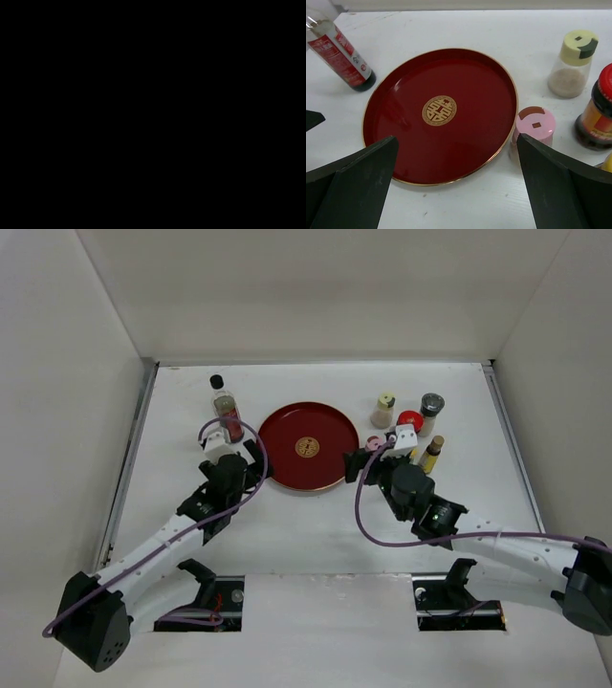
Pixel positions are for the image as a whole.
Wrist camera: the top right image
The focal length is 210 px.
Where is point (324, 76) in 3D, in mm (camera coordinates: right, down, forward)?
(-358, -101, 558)

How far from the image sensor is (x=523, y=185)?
314mm

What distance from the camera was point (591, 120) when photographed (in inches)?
10.69

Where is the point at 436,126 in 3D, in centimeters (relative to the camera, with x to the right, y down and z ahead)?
(-4.3, 2.2, 39.7)

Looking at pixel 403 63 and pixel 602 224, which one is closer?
pixel 602 224

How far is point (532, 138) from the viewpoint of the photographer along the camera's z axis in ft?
0.419

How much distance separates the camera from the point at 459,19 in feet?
1.844

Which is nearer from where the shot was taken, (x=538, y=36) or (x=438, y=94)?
(x=438, y=94)

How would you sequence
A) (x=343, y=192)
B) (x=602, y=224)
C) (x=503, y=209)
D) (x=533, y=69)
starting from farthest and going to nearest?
(x=533, y=69)
(x=503, y=209)
(x=343, y=192)
(x=602, y=224)

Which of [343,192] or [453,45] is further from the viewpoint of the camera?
[453,45]

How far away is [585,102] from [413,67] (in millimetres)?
361

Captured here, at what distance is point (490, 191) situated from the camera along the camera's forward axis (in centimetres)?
32.0

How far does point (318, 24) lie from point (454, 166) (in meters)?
0.343

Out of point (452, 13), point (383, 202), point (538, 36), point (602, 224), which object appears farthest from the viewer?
point (452, 13)

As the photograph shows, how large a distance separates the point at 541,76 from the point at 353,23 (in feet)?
1.987

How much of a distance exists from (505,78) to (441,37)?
8.94 inches

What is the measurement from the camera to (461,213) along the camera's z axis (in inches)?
12.32

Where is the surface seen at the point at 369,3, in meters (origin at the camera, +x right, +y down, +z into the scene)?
(-0.307, -0.382, 0.714)

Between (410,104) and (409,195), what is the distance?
0.591ft

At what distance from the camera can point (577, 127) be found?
31.6 cm

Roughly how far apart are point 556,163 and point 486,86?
34.2 cm

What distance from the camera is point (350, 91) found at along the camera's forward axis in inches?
19.84

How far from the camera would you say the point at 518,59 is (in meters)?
0.447
